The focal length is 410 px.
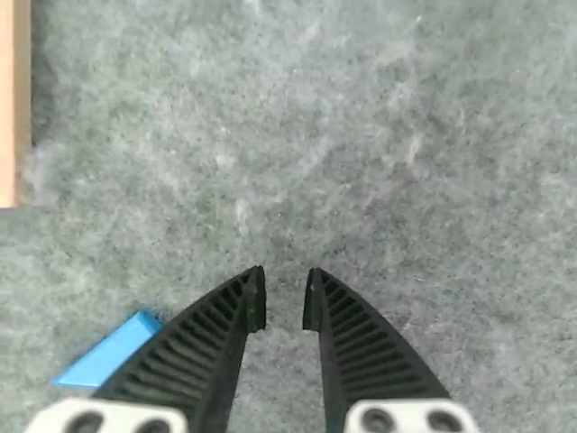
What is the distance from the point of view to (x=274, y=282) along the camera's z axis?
0.135 meters

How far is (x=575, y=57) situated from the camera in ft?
0.445

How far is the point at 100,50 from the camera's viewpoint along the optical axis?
0.411 feet

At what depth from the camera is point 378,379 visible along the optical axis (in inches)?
3.38

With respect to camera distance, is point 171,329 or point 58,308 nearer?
point 171,329

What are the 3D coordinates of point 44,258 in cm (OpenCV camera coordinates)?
(-7.5, 1.5, 12.9)

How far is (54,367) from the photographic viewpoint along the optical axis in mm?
131

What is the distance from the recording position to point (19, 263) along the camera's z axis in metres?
0.128

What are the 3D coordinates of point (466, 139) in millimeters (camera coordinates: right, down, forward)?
(60, -24, 136)

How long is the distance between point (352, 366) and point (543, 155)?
4.00 inches

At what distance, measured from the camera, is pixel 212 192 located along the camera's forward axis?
131mm

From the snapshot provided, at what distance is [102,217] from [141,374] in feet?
0.204

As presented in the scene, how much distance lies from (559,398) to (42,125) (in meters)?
0.199

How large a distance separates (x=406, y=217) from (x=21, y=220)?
122 mm

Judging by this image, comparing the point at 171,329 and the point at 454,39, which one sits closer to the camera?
the point at 171,329

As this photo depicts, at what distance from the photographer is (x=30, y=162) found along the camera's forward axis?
0.124m

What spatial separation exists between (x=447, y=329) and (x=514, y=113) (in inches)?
2.99

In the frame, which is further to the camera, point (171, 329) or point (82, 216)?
point (82, 216)

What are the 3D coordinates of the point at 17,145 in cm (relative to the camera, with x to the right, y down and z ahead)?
(-7.6, -1.9, 11.7)

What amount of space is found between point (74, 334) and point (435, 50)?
0.147 m

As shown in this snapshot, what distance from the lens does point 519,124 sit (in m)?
0.136
